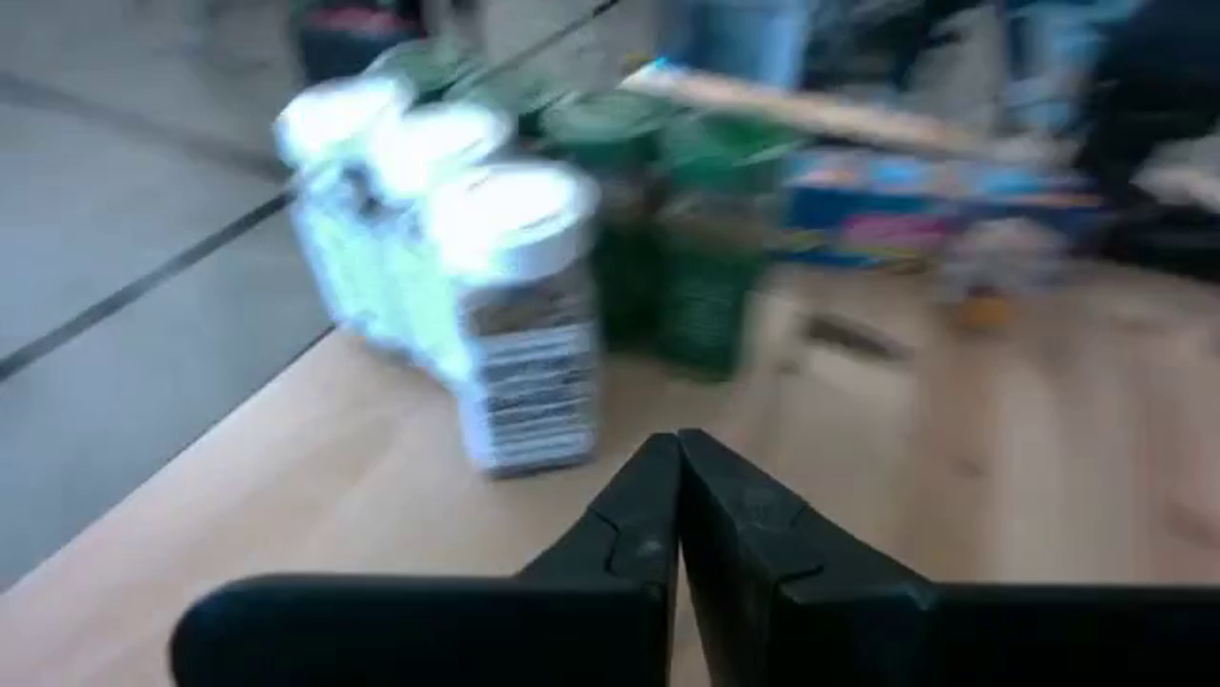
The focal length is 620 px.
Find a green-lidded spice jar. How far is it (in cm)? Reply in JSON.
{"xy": [727, 151], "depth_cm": 20.4}
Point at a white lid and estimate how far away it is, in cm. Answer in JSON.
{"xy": [506, 210], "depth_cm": 17.2}
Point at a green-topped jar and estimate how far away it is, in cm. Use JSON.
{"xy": [429, 63], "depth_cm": 24.9}
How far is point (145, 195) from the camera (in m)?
2.05
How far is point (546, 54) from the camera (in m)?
3.05
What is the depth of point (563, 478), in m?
0.24
